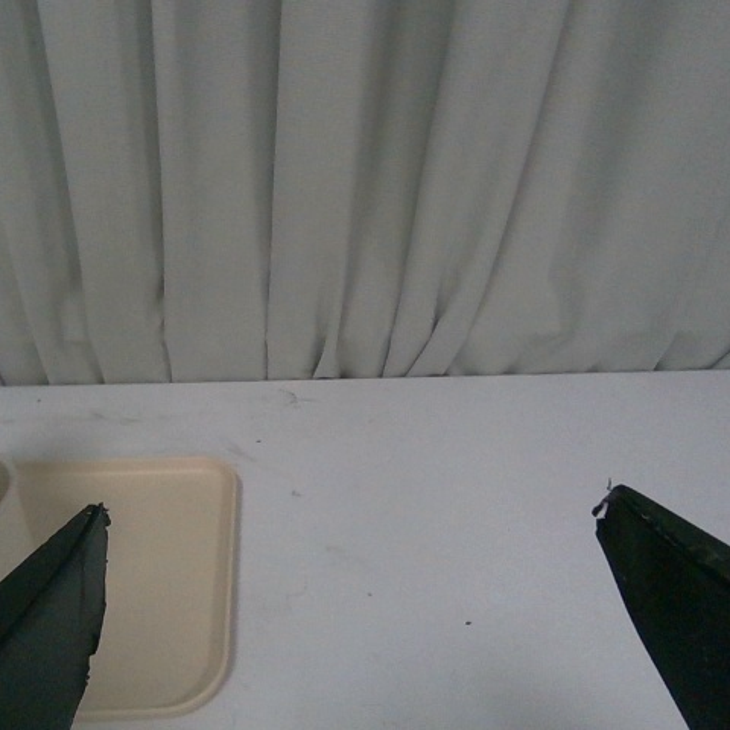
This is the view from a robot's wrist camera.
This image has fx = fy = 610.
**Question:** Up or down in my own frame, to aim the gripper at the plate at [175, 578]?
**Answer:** Down

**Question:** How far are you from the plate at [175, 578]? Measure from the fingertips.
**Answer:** Approximately 342 mm

